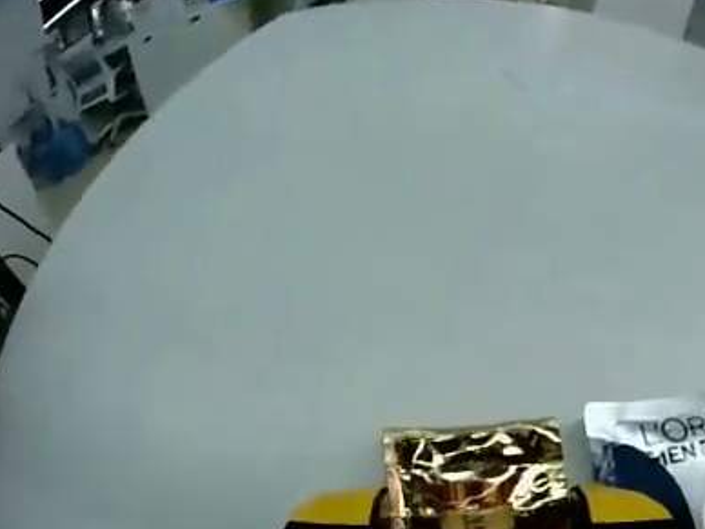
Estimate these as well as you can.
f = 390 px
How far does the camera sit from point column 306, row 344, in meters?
0.16 meters

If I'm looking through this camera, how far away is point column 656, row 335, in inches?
5 inches

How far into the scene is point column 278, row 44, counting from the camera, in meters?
0.53 meters

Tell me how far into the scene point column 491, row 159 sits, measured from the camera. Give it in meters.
0.23 meters

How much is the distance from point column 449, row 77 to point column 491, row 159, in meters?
0.15 meters

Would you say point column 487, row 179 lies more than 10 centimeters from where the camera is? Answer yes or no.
yes

